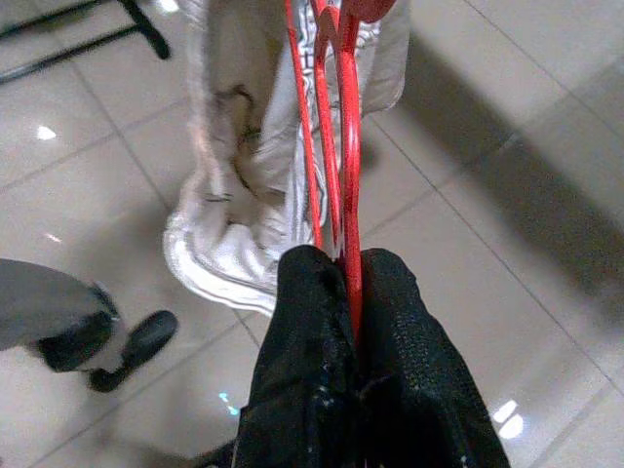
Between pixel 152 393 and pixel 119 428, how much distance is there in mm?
73

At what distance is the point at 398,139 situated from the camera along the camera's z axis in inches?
38.22

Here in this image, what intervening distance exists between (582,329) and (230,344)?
0.74 metres

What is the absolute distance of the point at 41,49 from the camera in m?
1.00

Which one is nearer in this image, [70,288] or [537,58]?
[70,288]

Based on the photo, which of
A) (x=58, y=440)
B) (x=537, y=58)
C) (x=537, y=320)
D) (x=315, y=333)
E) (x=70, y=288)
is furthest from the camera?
(x=537, y=58)

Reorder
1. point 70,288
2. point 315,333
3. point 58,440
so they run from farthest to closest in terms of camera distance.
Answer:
point 58,440
point 70,288
point 315,333

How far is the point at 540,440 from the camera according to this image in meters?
0.75

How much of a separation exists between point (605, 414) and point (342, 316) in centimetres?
96.8

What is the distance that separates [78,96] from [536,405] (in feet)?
4.00

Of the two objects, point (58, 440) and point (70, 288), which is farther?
point (58, 440)

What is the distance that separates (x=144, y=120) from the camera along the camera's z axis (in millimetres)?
927

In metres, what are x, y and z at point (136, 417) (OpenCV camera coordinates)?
(-0.310, 0.324, 0.689)

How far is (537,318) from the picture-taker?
84.6cm

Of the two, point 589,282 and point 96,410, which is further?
point 589,282

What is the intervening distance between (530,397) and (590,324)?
21.9 centimetres

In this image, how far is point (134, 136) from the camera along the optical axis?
2.981 feet

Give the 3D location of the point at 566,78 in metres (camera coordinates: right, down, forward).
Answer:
(0.697, -0.425, 1.084)

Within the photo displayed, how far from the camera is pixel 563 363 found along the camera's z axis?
32.00 inches

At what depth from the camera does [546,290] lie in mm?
869

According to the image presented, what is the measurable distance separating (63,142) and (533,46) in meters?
1.26

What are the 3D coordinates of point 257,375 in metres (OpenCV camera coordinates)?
(-0.009, 0.023, 0.063)

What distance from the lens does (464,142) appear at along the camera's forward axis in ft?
3.22
